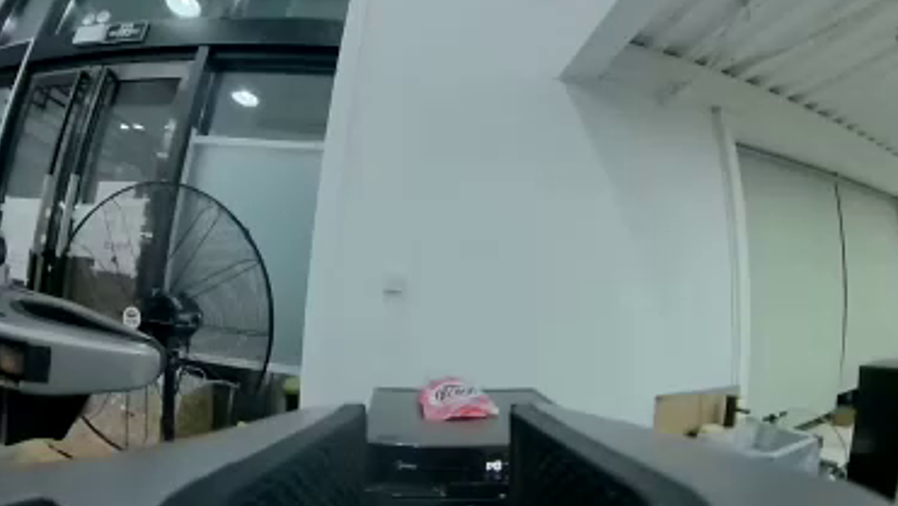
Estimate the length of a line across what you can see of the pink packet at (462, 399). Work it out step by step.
Physical span ≈ 22.3 cm
Endpoints: (419, 399), (492, 399)
Span in pixels = 492 - 419 = 73 px
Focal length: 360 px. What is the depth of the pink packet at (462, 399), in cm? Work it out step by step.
Distance from the camera = focal length * physical span / span in pixels = 360 * 22.3 / 73 = 110.0 cm
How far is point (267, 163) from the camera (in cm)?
195.0
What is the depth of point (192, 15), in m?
2.07
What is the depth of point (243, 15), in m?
2.14
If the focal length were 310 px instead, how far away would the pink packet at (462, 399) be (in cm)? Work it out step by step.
Distance from the camera = focal length * physical span / span in pixels = 310 * 22.3 / 73 = 94.7 cm
